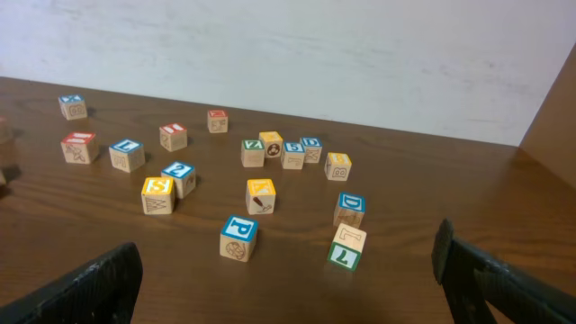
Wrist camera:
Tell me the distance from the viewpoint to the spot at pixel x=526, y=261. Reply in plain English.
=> The spot at pixel x=526, y=261 appears at a camera distance of 348 millimeters.
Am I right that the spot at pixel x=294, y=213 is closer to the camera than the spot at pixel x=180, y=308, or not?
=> no
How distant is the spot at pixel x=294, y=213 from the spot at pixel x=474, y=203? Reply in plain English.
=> The distance separating the spot at pixel x=474, y=203 and the spot at pixel x=294, y=213 is roughly 284 millimeters.
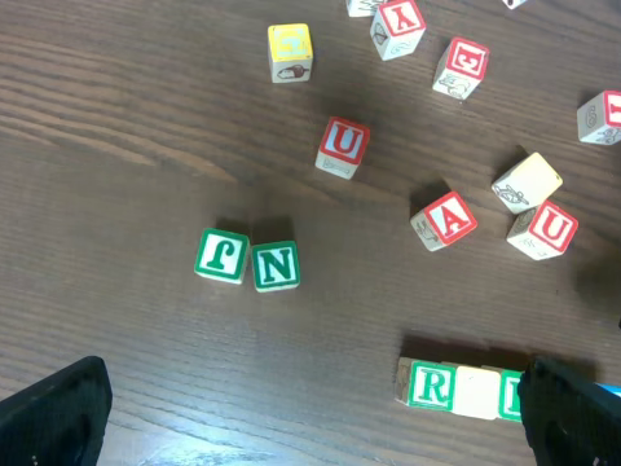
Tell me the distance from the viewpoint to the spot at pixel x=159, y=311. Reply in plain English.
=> The spot at pixel x=159, y=311 appears at a camera distance of 291 millimeters.
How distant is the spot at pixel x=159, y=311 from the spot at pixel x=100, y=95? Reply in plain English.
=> The distance separating the spot at pixel x=100, y=95 and the spot at pixel x=159, y=311 is roughly 171 millimeters.
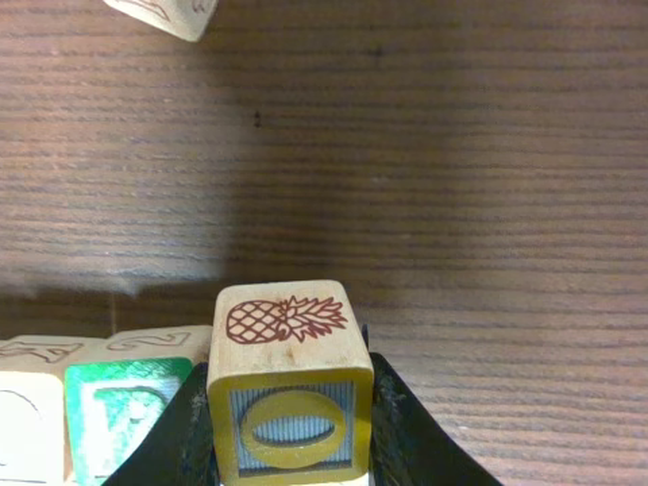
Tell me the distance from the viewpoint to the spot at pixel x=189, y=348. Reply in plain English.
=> The spot at pixel x=189, y=348 appears at a camera distance of 102 millimeters.
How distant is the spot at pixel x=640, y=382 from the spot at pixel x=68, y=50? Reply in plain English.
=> The distance separating the spot at pixel x=68, y=50 and the spot at pixel x=640, y=382 is roughly 189 millimeters.
